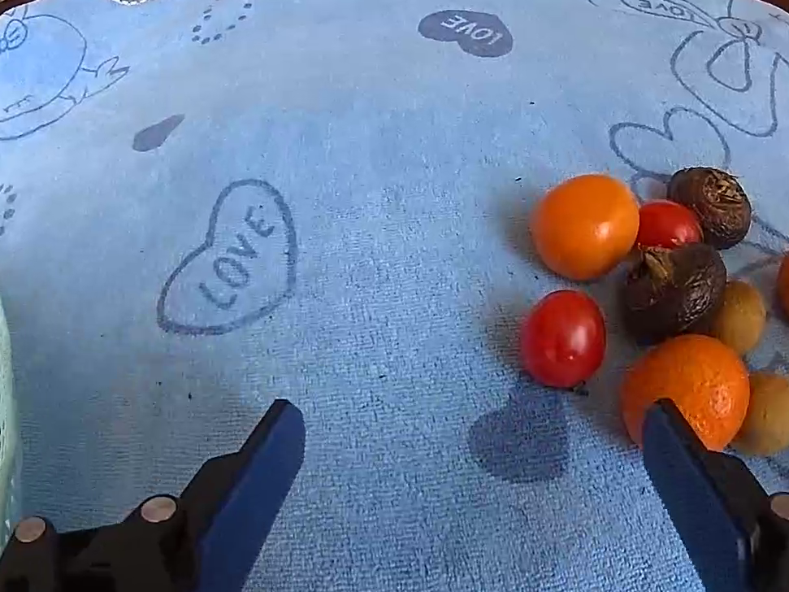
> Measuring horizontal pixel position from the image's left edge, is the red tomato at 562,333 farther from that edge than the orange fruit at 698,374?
no
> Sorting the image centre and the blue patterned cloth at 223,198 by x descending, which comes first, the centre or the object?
the centre
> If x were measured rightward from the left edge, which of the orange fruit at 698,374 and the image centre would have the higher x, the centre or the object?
the object
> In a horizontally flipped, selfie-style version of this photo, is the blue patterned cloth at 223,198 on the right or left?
right
